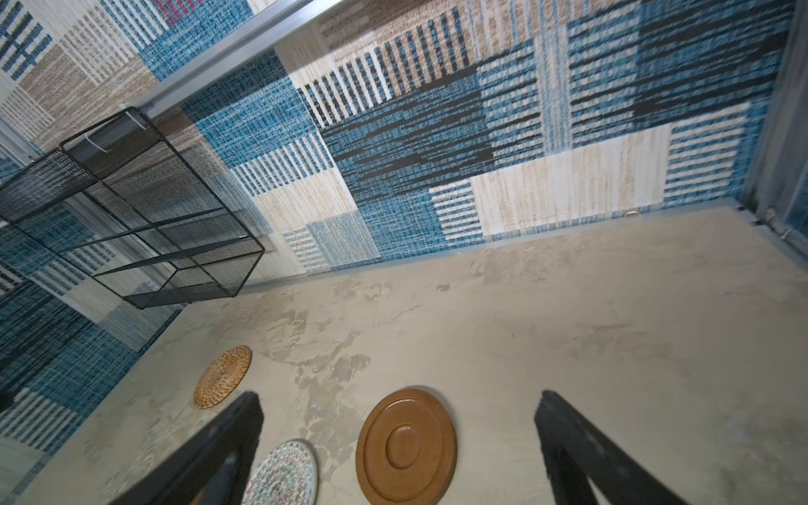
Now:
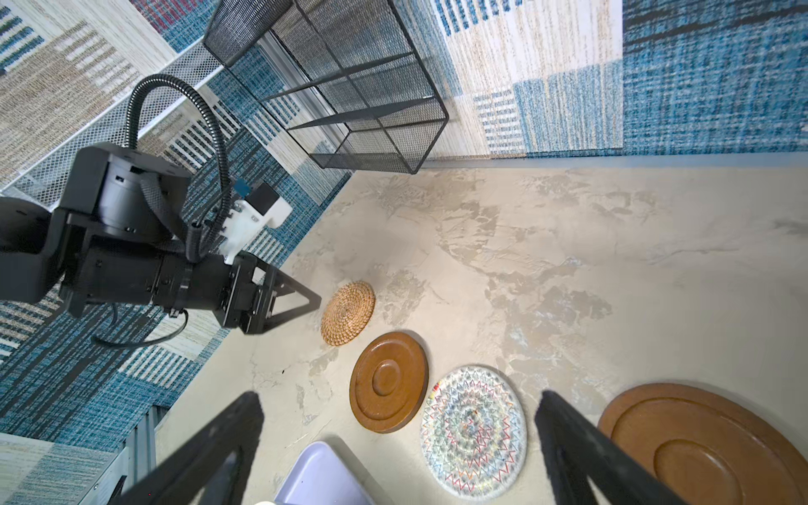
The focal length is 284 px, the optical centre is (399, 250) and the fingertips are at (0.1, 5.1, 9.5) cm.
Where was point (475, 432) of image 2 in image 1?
[279, 501]
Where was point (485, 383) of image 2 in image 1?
[289, 453]
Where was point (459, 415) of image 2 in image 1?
[266, 494]
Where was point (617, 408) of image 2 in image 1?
[368, 423]
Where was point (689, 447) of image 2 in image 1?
[401, 428]
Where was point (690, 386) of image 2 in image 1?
[403, 389]
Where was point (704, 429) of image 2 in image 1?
[407, 413]
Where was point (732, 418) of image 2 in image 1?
[416, 398]
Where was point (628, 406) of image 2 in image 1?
[373, 418]
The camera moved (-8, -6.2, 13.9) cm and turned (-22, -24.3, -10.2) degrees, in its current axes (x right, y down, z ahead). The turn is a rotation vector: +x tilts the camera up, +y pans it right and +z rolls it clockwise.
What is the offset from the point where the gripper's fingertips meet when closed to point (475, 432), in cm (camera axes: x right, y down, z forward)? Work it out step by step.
Same point in image 1: (279, 501)
Lens distortion: small
Corrected for the turn = (279, 501) rotated by (22, 24.3, 10.2) degrees = (394, 330)
Disparity in y = 330 − 432 = -102 px
Pixels from centre = 330 − 250 = 80 px
Depth = (focal length × move down − pixels from centre × move ahead) ÷ disparity = (284 × (-6.2) − 80 × 13.9) ÷ (-102) = (-1760.8 − 1112) ÷ (-102) = -2872.8 ÷ (-102) = 28.2 cm
Right of the camera ≈ 7.6 cm
Down from the camera ≈ 16.9 cm
From the fingertips = (right, down, depth) − fingertips = (7.6, 16.9, 28.2) − (0.1, 5.1, 9.5) = (7.5, 11.8, 18.7) cm
Would closing now pinch that exact spot? no
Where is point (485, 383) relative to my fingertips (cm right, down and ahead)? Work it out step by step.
Same point in image 1: (289, 453)
Lens distortion: small
Corrected for the turn = (289, 453) rotated by (22, 24.3, 10.2) degrees = (404, 302)
Disparity in x = 404 − 485 = -81 px
Pixels from centre = 404 − 399 = 5 px
Depth = (focal length × move right − pixels from centre × move ahead) ÷ disparity = (284 × (-8) − 5 × 13.9) ÷ (-81) = (-2272 − 69.5) ÷ (-81) = -2341.5 ÷ (-81) = 28.9 cm
Right of the camera ≈ 8.8 cm
Down from the camera ≈ 12.6 cm
From the fingertips = (right, down, depth) − fingertips = (8.8, 12.6, 28.9) − (0.1, 5.1, 9.5) = (8.7, 7.5, 19.4) cm
Would closing now pinch that exact spot? no
